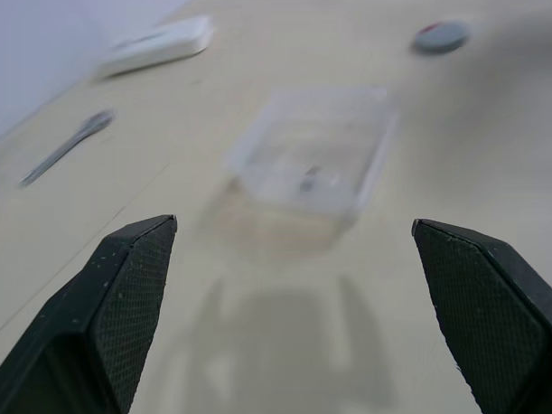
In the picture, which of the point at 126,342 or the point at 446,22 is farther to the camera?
the point at 446,22

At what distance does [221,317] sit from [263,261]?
0.05 metres

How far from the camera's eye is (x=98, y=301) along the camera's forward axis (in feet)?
0.20

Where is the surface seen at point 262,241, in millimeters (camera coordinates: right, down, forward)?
(-10, 25, 260)

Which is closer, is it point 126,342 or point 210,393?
point 126,342

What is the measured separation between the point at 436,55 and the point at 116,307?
0.38 metres

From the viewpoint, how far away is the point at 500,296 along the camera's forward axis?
0.07 m

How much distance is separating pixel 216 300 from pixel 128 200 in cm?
16.6

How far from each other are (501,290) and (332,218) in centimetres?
18.9

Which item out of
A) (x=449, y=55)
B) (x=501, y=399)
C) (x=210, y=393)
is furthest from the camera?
(x=449, y=55)

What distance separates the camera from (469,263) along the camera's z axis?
0.08 m

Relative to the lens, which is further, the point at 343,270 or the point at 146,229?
the point at 343,270

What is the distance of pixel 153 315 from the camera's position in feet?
0.27

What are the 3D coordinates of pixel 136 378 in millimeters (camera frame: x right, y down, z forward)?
(-29, 36, 74)

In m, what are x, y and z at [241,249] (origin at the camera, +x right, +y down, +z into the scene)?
(-0.025, 0.031, 0.260)

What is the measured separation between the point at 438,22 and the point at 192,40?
13.69 inches

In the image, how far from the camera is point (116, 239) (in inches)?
2.94

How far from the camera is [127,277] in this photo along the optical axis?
0.07m

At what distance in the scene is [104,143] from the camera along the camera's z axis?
452 mm

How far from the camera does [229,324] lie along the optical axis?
22.7 centimetres

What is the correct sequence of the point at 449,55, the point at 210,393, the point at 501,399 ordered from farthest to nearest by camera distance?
the point at 449,55, the point at 210,393, the point at 501,399

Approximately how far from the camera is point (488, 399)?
0.228ft
